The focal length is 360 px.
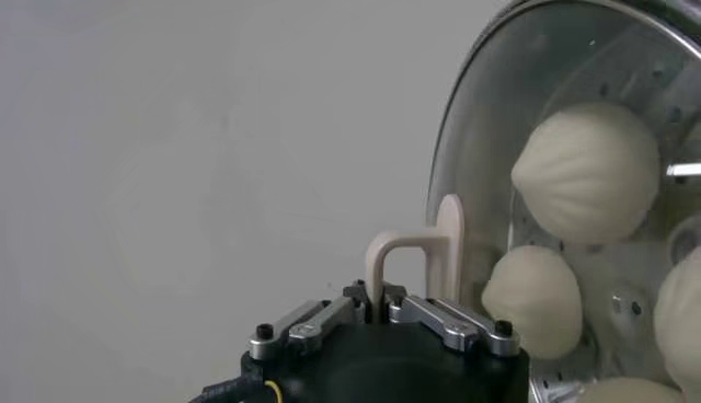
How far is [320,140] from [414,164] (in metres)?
0.129

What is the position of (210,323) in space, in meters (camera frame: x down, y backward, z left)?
(0.158, -0.491, 0.191)

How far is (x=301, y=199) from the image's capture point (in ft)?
1.586

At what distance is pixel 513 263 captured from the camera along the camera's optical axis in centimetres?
25.1

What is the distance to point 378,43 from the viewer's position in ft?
1.545

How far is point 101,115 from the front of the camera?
47.1 centimetres

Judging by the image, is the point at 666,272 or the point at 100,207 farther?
the point at 100,207

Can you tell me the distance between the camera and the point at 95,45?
464 mm

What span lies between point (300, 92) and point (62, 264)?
1.297ft

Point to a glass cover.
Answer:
(482, 122)

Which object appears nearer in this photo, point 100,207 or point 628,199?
point 628,199

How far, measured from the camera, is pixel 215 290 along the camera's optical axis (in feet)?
1.604

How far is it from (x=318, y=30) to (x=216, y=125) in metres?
0.182

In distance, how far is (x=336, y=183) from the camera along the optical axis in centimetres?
48.3

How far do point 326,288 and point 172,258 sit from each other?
0.212 meters

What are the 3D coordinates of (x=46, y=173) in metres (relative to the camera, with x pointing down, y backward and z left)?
(-0.045, -0.474, 0.403)

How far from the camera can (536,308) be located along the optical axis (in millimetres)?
231

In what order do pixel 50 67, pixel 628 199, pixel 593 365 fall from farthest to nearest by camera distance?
pixel 50 67
pixel 593 365
pixel 628 199
